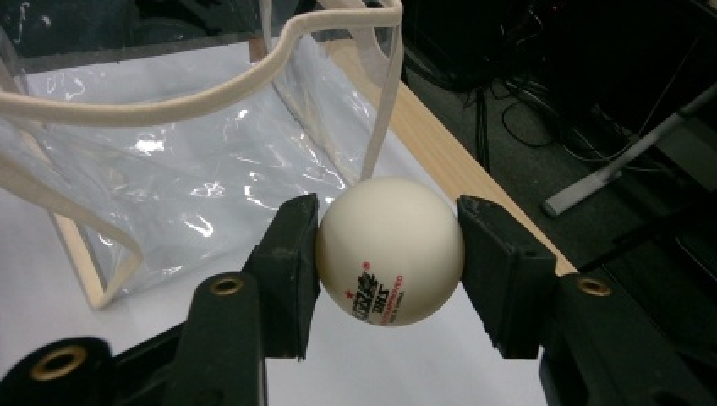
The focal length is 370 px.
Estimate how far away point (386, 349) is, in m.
0.30
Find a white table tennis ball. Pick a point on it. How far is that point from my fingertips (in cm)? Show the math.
Where the fingertips would meet: pixel (386, 224), depth ~ 11.2 cm
White table tennis ball: pixel (389, 239), depth ~ 7.1 cm
Forward = object depth - fingertip depth = 7.1 - 11.2 = -4.1 cm
Right of the fingertips ~ -0.3 cm
Down from the fingertips ~ 0.1 cm
Straight-line distance = sqrt(forward**2 + right**2 + down**2) = sqrt((-4.1)**2 + (-0.3)**2 + 0.1**2) = 4.1 cm
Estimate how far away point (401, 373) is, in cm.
29.3
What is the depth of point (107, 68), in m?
0.39
